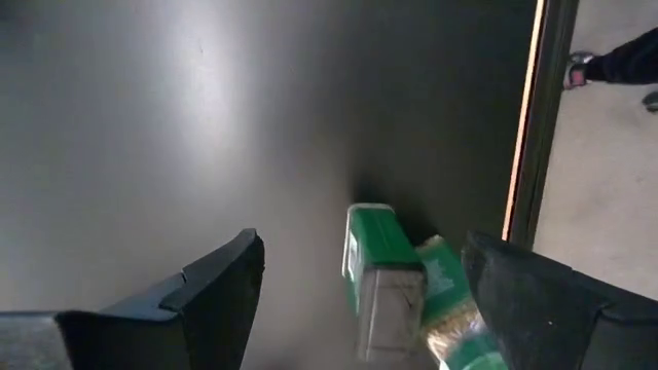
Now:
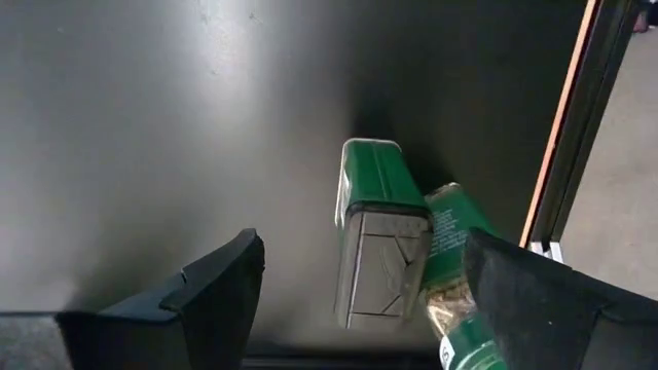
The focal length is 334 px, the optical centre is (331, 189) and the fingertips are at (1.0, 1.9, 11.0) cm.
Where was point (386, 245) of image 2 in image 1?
[394, 293]
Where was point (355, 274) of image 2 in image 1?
[371, 317]
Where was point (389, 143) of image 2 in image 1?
[384, 207]
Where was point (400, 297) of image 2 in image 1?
[406, 332]
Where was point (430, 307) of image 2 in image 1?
[429, 340]
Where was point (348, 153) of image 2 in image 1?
[353, 218]
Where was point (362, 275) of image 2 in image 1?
[377, 318]
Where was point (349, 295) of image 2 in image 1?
[367, 334]
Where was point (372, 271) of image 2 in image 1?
[385, 314]
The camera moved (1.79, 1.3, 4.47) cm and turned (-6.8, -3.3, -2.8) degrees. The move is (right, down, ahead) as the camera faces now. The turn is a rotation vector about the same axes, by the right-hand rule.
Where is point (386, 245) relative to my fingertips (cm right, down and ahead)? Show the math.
Match in image 1: (394, 293)
Lens distortion: small
Corrected for the turn = (394, 293) rotated by (6.8, 3.3, 2.8) degrees = (408, 255)
Disparity in x = 408 - 386 = 22 px
Pixels from centre = 408 - 331 = 77 px
Depth = (focal length * move right - pixels from centre * move ahead) / disparity = (334 * 1.79 - 77 * 4.47) / 22 = (597.86 - 344.19) / 22 = 253.67 / 22 = 11.5 cm
Right of the camera = (x - centre x) * depth / focal length = (386 - 331) * 11.5 / 334 = 1.9 cm
Down from the camera = (y - centre y) * depth / focal length = (245 - 189) * 11.5 / 334 = 1.9 cm
Offset = (right, down, depth) - fingertips = (1.9, 1.9, 11.5) - (1.0, 1.9, 11.0) = (0.9, 0.0, 0.5) cm
Would closing now pinch that exact spot? maybe
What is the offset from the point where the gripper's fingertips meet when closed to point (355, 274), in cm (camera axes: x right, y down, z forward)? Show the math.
Match in image 1: (371, 317)
Lens distortion: small
Corrected for the turn = (371, 317) rotated by (6.8, 3.3, 2.8) degrees = (384, 276)
Disparity in x = 384 - 355 = 29 px
Pixels from centre = 384 - 331 = 53 px
Depth = (focal length * move right - pixels from centre * move ahead) / disparity = (334 * 1.79 - 53 * 4.47) / 29 = (597.86 - 236.91) / 29 = 360.95 / 29 = 12.4 cm
Right of the camera = (x - centre x) * depth / focal length = (355 - 331) * 12.4 / 334 = 0.9 cm
Down from the camera = (y - centre y) * depth / focal length = (274 - 189) * 12.4 / 334 = 3.2 cm
Offset = (right, down, depth) - fingertips = (0.9, 3.2, 12.4) - (1.0, 1.9, 11.0) = (-0.1, 1.3, 1.4) cm
Would closing now pinch that exact spot? maybe
